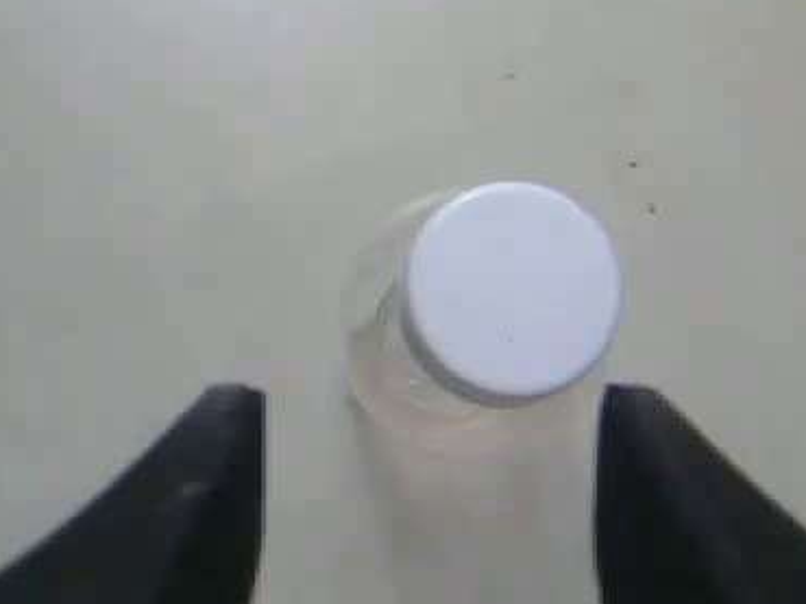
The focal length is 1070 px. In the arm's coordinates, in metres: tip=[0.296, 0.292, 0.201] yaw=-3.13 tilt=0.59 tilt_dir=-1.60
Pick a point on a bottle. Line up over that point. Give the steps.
Bottle: at (499, 310)
Where the gripper would land: (401, 437)
Error right in the image ≈ 0.013 m
Error up in the image ≈ 0.023 m
Image right, in the arm's axes = (cos(yaw), sin(yaw)) = (cos(-3.13), sin(-3.13)) = (-1.000, -0.012)
Image up, in the arm's axes = (-sin(yaw), cos(yaw)) = (0.012, -1.000)
Move = error right * image right + error up * image up = 0.013 * (-1.000, -0.012) + 0.023 * (0.012, -1.000) = (-0.013, -0.023) m
Target = tip + move = (0.296, 0.292) + (-0.013, -0.023) = (0.283, 0.269) m
Distance to move = sqrt((-0.013)^2 + (-0.023)^2) = 0.026 m
Lined up before moving (within 0.02 m)? 0.026 >= 0.02, so no
